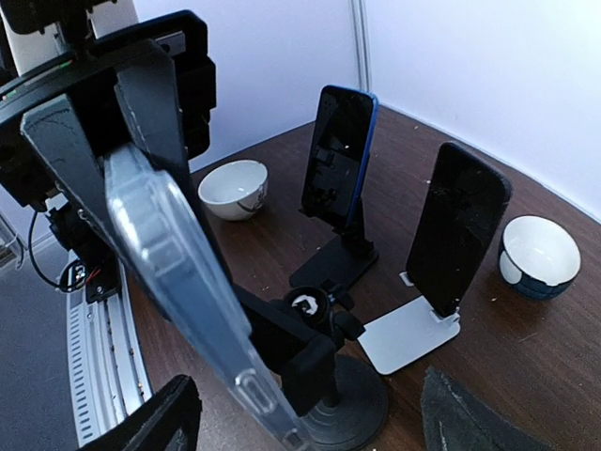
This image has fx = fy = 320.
depth at the spot at pixel (58, 130) (m) = 0.07
the spot at pixel (126, 101) camera distance (m) = 0.08
more distant of the spot at pixel (429, 330) / the spot at pixel (273, 11) = spot at pixel (273, 11)
the spot at pixel (314, 38) depth from viewpoint (m) = 0.71
dist the spot at pixel (314, 38) to the spot at pixel (273, 11) (m) = 0.13
